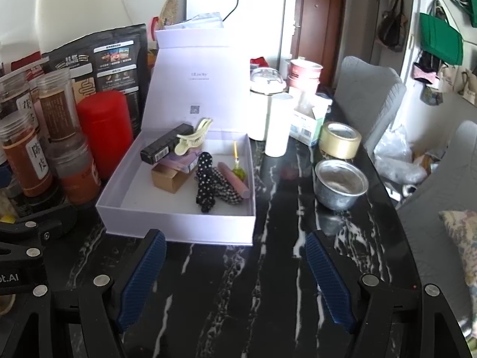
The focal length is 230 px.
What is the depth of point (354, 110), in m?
0.741
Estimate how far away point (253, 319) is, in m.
0.227
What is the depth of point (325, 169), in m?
0.402
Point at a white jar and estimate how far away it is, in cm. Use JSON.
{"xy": [267, 82], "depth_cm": 45.8}
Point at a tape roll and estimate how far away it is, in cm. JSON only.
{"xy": [339, 140], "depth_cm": 49.0}
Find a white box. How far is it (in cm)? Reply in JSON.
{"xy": [200, 78], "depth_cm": 47.5}
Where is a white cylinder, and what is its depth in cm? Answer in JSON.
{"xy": [282, 102], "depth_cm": 42.7}
